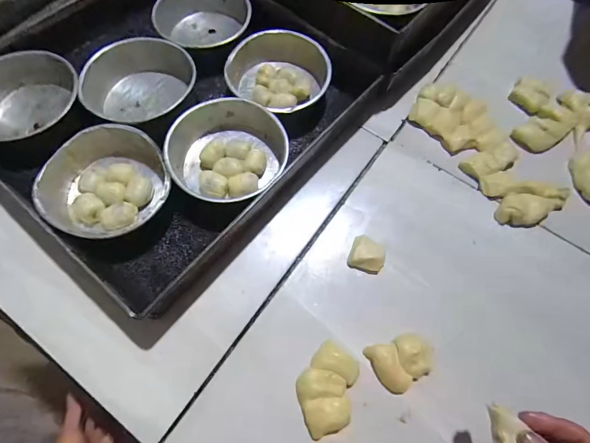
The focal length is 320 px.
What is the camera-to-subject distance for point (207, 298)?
449 mm

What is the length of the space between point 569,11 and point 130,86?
77.5 cm

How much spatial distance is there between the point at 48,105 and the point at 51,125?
0.422ft

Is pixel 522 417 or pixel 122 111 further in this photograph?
pixel 122 111

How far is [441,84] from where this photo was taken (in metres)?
0.525

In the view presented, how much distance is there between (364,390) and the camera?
14.64 inches

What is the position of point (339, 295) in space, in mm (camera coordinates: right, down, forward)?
(57, 95, 415)

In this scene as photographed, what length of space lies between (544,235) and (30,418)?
111.3 centimetres

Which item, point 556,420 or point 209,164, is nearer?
point 556,420

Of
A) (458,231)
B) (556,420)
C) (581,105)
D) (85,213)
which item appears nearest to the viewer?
(556,420)

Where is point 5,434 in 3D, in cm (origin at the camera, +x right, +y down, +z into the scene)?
(-62.3, 45.7, 69.7)

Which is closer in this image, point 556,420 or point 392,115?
point 556,420

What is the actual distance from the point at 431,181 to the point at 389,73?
0.169 meters

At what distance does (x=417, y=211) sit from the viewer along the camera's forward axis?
1.509ft

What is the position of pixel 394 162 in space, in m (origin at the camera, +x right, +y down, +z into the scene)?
(0.150, -0.088, 0.487)

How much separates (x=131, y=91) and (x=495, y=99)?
583mm

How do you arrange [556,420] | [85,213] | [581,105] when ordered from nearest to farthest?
[556,420] < [85,213] < [581,105]

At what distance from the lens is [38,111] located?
1.688 feet

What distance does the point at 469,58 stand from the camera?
57.5 cm

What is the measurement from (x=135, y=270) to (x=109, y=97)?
288 millimetres

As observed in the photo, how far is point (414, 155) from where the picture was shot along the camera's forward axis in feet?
1.626

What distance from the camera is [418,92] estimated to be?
1.762 ft

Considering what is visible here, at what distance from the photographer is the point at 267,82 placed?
1.662 feet
